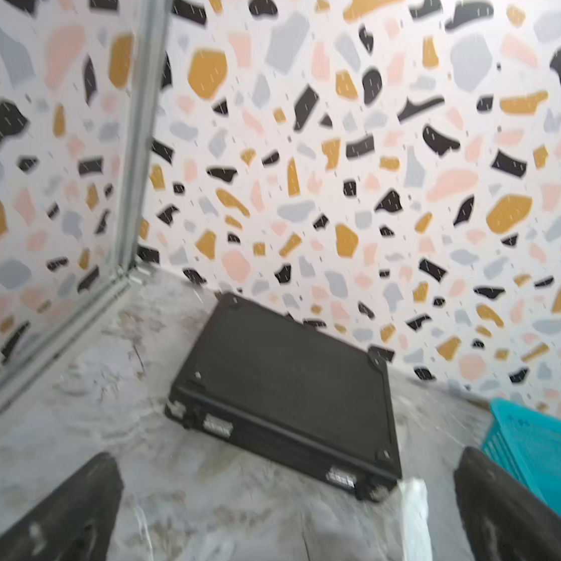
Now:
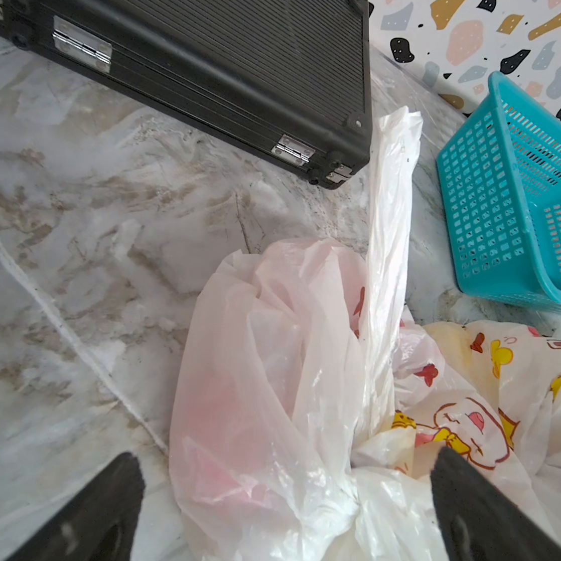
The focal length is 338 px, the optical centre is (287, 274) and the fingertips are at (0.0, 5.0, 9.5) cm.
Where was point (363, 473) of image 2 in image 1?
out of view
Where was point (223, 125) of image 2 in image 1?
[292, 461]
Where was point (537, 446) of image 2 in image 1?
out of view
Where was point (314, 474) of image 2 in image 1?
out of view
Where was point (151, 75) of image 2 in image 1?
[251, 437]
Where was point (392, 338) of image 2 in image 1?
out of view
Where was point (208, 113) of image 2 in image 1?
[282, 454]
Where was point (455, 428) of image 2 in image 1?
out of view
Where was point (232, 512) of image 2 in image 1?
out of view
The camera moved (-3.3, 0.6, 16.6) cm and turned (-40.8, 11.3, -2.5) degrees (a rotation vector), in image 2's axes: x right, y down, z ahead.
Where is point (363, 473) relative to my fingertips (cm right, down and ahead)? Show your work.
Same point in image 1: out of view, so can't triangulate
Depth ≈ 14.5 cm
Right of the camera ≈ 3.3 cm
Down from the camera ≈ 8.0 cm
From the fingertips = (right, down, depth) - fingertips = (3.3, 8.0, 14.5) - (0.0, 5.0, 9.5) = (3.3, 3.0, 5.0) cm
Would closing now pinch that exact spot? no
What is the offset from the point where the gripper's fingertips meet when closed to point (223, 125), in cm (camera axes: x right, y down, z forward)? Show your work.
Same point in image 1: (292, 461)
Lens distortion: small, but non-square pixels can throw off triangulation
Depth ≈ 27.1 cm
Right of the camera ≈ -5.2 cm
Down from the camera ≈ -11.3 cm
From the fingertips = (right, down, depth) - fingertips = (-5.2, -11.3, 27.1) - (0.0, 5.0, 9.5) = (-5.2, -16.3, 17.6) cm
Would closing now pinch that exact spot? no
